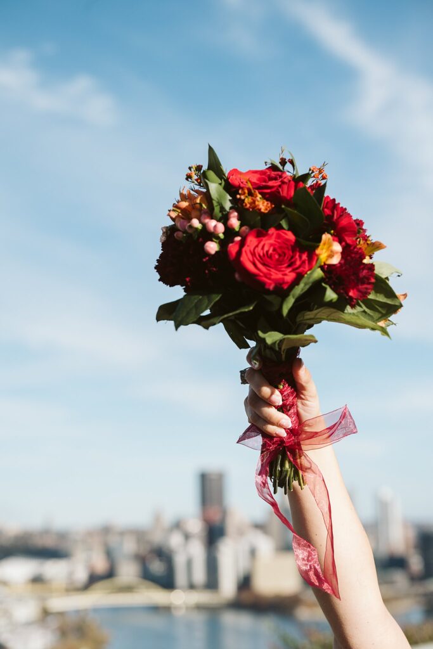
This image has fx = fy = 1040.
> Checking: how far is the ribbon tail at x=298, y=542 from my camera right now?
It's 1154 mm away.
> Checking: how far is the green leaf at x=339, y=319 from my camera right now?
It's 1137 mm away.
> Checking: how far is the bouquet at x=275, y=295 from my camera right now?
It's 1094 mm away.
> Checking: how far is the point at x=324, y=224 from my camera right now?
It's 1129 mm away.
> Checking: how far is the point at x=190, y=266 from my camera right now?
It's 1133 mm away.
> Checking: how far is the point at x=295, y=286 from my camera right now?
It's 1093 mm away.
